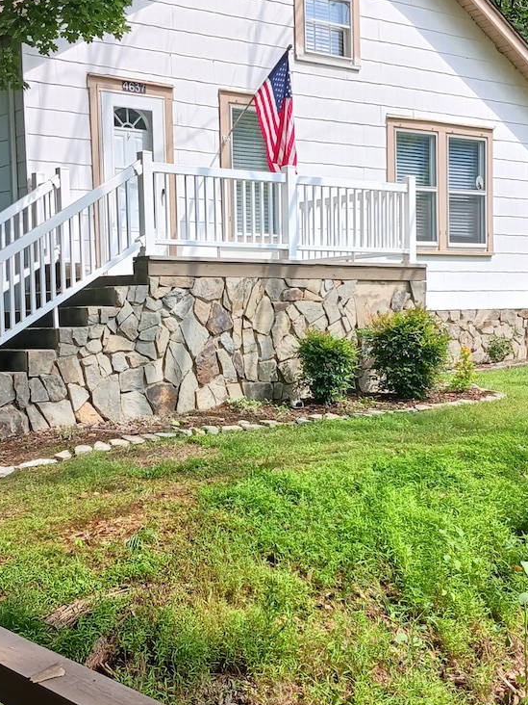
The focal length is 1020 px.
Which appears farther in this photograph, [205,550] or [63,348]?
[63,348]

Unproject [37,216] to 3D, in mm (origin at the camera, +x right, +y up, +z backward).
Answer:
(-2203, 1319, -9931)

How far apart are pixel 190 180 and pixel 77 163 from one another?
1282mm

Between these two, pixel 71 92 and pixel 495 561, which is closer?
pixel 495 561

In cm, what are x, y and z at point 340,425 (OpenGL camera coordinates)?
(66, -63, -887)

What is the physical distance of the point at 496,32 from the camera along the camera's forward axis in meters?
14.6

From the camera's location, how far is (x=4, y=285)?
8.99 m

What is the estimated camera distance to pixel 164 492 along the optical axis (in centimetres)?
658

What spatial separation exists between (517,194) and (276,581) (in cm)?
1122

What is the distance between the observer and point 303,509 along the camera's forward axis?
607 cm

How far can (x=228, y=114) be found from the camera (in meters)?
12.1

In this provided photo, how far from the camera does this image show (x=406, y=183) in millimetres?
12195

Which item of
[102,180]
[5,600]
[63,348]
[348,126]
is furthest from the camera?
[348,126]

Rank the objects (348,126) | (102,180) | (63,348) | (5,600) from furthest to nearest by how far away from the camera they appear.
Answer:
(348,126) → (102,180) → (63,348) → (5,600)

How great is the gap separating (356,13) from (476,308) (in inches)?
171

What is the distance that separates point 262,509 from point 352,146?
804 cm

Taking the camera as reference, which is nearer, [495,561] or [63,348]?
[495,561]

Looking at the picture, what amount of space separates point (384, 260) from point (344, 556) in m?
7.35

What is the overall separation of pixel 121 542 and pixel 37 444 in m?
3.08

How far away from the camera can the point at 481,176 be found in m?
14.7

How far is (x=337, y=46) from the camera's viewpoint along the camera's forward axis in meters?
13.2

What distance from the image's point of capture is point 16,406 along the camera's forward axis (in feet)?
29.2

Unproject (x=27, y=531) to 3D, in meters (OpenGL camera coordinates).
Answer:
(-1.40, -1.05, -6.00)
